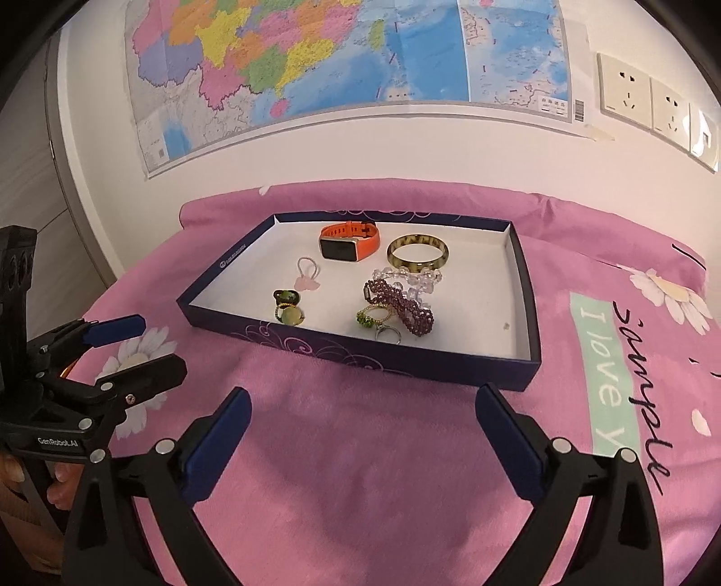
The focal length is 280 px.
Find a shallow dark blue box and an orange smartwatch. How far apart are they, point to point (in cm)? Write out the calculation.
Shallow dark blue box: at (405, 368), depth ≈ 16.7 cm
Orange smartwatch: at (349, 240), depth ≈ 26.4 cm
Difference across the image ≈ 11.1 cm
Depth difference = 26.4 - 16.7 = 9.7 cm
Straight-line distance = sqrt(difference across the image^2 + depth difference^2) = sqrt(11.1^2 + 9.7^2) = 14.7 cm
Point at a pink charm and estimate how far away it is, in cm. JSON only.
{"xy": [309, 275], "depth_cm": 27.3}
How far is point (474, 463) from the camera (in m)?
0.124
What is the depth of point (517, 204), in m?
0.292
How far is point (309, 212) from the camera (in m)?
0.329
